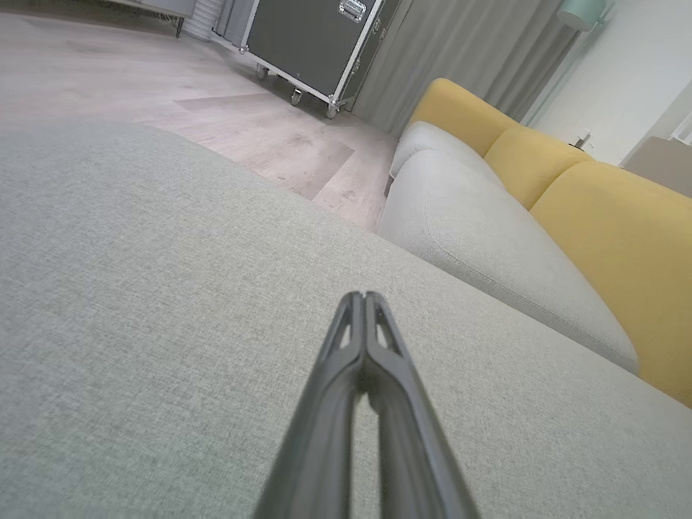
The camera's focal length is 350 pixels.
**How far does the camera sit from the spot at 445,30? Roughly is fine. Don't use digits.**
Three hundred nine centimetres

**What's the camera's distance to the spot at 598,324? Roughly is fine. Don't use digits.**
Sixty-eight centimetres

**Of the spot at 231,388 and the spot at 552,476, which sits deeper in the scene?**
The spot at 552,476

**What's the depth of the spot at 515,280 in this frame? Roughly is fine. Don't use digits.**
Sixty-five centimetres

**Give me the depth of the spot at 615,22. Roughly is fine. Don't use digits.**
Two hundred forty-three centimetres

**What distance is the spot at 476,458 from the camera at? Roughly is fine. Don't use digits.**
Twenty-one centimetres

